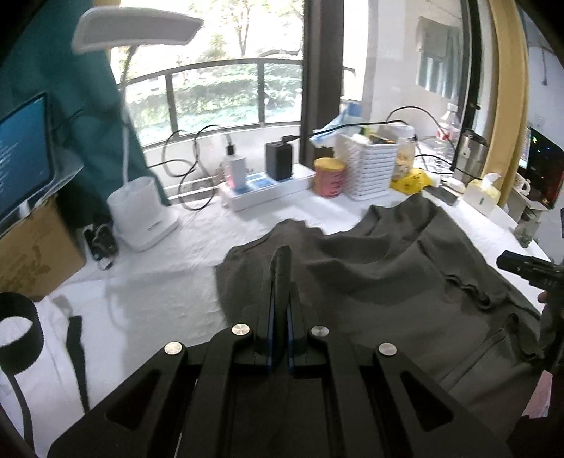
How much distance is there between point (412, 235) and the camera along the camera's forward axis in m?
0.299

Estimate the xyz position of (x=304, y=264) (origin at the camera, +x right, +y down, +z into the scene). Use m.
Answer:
(0.026, 0.033, 0.226)

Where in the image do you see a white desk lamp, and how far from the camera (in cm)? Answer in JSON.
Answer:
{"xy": [141, 208], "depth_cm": 28.7}

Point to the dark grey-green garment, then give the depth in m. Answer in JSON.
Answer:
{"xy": [370, 282], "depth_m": 0.221}

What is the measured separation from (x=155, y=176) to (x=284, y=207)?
23.4cm

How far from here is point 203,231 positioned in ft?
1.033

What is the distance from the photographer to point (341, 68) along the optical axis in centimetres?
35.4

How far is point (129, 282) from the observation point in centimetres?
22.8

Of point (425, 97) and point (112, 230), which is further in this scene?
point (425, 97)

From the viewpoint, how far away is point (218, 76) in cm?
136.0

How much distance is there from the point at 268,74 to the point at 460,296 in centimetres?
195.3

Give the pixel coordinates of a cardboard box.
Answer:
(34, 254)

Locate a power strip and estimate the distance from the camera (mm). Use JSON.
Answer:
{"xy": [268, 189], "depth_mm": 370}

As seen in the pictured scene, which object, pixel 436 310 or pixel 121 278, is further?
pixel 121 278

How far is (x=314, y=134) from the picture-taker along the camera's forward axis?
1.231 ft

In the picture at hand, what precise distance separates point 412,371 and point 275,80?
2030 millimetres

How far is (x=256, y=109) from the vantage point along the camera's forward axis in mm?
1659

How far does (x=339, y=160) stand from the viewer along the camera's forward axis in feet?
1.260

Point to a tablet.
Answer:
(23, 152)

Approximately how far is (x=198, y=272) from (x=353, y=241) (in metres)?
0.205

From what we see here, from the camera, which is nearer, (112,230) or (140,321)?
(140,321)

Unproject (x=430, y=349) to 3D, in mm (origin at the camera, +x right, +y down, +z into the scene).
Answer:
(160, 124, 164)
